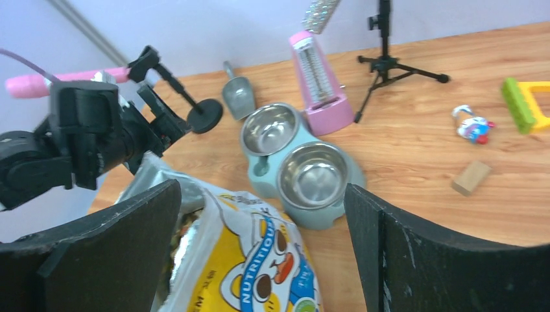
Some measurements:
The small toy located at 474,126 lies ahead of the gripper tips, along the gripper axis, by 9 inches.
For alignment with the wooden block, the direction of travel is right.
Lining my fingers up with the steel bowl located at 312,173 takes a sideways move of 3 inches right.
